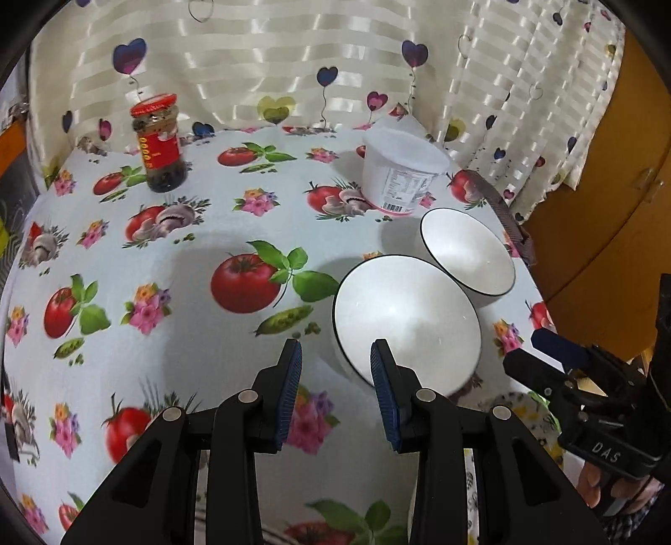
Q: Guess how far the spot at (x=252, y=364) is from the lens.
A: Roughly 7.6 in
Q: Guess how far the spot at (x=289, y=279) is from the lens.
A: Roughly 9.7 in
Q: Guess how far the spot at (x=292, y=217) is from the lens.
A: Roughly 11.7 in
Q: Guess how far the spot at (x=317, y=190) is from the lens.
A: Roughly 13.2 in
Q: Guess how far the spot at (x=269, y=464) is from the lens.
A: Roughly 6.0 in
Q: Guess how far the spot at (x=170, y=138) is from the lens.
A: Roughly 9.5 in
